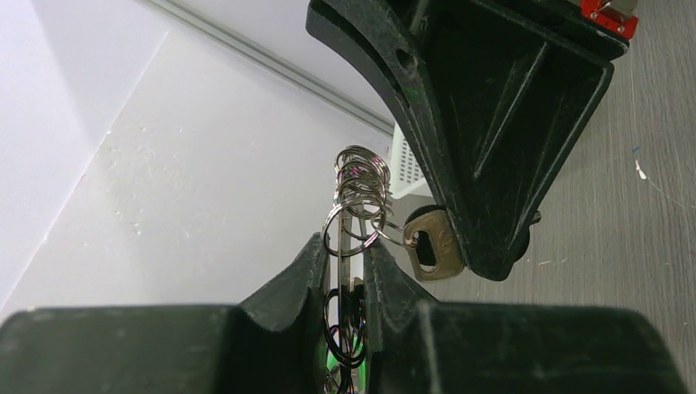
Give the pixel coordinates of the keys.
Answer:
(431, 245)

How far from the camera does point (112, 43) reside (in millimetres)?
743

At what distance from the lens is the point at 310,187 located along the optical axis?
2.879ft

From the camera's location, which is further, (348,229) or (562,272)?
(562,272)

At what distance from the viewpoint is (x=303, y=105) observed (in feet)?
3.000

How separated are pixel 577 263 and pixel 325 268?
1.430 ft

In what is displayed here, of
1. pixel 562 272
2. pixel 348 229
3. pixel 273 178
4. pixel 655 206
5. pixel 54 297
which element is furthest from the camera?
pixel 273 178

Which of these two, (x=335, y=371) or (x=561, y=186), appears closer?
(x=335, y=371)

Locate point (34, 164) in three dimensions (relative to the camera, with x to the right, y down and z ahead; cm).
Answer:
(-52.4, -5.4, 64.9)

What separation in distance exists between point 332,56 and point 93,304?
0.651 meters

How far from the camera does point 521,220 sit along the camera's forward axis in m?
0.132

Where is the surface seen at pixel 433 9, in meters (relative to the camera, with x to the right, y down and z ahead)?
(0.026, -0.057, 0.118)

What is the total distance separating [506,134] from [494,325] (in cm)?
10.9

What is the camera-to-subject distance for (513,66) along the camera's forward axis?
0.128 metres

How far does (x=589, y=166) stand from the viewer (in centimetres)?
48.3

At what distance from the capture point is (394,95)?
0.470 ft

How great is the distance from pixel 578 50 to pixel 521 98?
0.070 feet

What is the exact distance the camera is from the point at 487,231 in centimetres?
13.1
